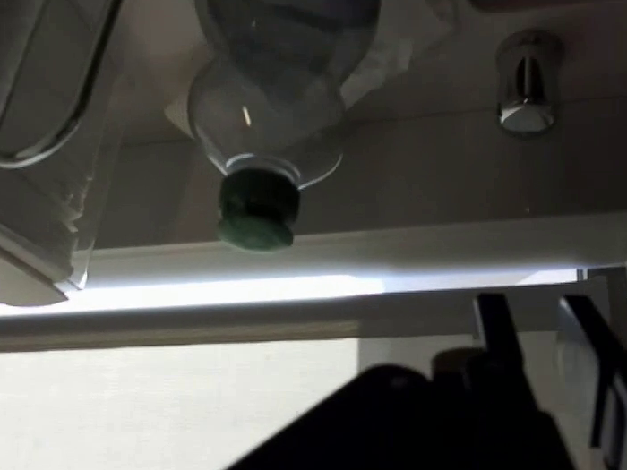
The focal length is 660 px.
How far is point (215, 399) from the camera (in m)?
0.60
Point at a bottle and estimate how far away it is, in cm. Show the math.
Position in the image: (289, 40)
Endpoints: (189, 93), (342, 99)
Size in pixels = sqrt((342 - 189)^2 + (99 - 93)^2) = 153 px
True size: about 5.8 cm
Distance = focal length * true size / size in pixels = 660 * 5.8 / 153 = 25.0 cm
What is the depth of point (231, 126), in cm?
24.6
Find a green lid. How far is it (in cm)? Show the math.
Position in the image: (258, 192)
Endpoints: (254, 251), (262, 169)
Size in pixels = sqrt((262 - 254)^2 + (251 - 169)^2) = 82 px
True size: about 3.0 cm
Distance = focal length * true size / size in pixels = 660 * 3.0 / 82 = 24.1 cm
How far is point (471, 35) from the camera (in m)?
0.46
